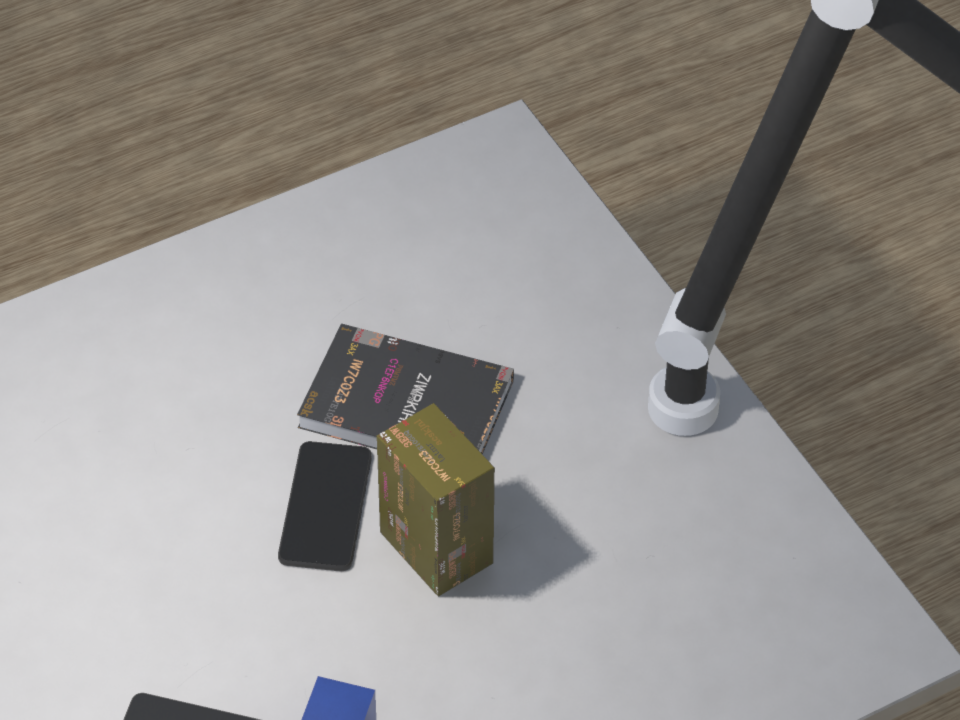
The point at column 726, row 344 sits 3.9 m from the camera.
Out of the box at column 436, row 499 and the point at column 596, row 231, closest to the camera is the box at column 436, row 499.
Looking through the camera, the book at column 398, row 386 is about 2.9 m away.
